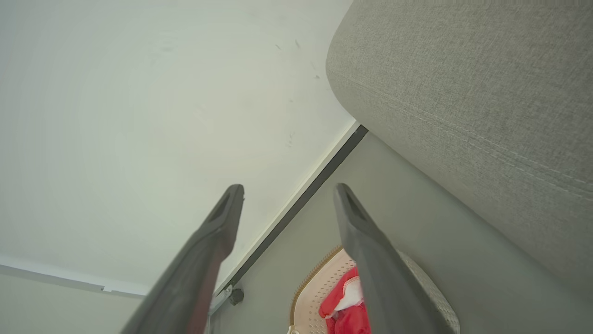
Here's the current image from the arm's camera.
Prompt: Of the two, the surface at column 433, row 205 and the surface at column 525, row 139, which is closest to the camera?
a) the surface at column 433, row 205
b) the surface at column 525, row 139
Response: b

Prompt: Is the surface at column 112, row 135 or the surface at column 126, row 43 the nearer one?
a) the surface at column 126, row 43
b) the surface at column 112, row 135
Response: a

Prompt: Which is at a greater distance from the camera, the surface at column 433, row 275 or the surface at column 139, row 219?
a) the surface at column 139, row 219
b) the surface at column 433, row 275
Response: a

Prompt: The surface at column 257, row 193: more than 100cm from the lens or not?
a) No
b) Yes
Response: a

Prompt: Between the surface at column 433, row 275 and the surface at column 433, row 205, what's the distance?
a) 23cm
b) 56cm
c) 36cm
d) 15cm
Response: d

